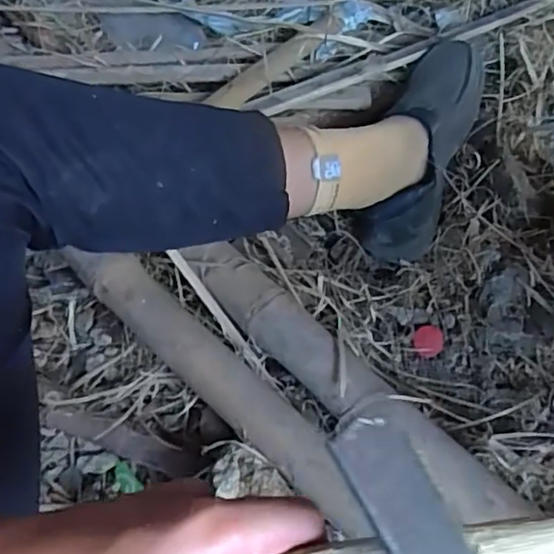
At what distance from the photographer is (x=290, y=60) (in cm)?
71.4

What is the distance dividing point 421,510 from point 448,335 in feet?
1.355

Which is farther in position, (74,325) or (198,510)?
(74,325)

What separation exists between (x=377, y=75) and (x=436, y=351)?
12.63 inches

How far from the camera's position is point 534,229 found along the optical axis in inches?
24.52

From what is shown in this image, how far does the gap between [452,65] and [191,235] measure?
14.07 inches

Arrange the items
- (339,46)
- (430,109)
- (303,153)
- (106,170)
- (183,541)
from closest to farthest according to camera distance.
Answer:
(183,541) → (106,170) → (303,153) → (430,109) → (339,46)

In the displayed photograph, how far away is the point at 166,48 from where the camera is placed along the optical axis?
0.743 metres

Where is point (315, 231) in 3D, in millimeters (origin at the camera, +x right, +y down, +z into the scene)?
(43, -51, 667)

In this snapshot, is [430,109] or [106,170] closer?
[106,170]

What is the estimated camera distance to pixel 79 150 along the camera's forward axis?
43.1cm

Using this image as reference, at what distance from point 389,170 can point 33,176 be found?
1.077 feet

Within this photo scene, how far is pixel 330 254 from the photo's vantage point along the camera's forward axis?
0.656m

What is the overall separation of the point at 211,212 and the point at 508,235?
1.039ft

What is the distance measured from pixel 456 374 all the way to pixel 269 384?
18.4 centimetres

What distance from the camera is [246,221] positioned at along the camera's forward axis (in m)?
0.526

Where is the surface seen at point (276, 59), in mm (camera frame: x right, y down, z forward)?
(-1, -263, 714)

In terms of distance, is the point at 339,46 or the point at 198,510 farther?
the point at 339,46

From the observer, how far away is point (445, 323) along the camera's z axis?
61.8 cm

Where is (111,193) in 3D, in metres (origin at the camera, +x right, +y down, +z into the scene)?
(-0.120, -0.062, 0.453)

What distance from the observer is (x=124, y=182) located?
0.455 m

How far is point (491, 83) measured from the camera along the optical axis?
71.8 cm

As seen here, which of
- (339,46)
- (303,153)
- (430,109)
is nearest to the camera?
(303,153)
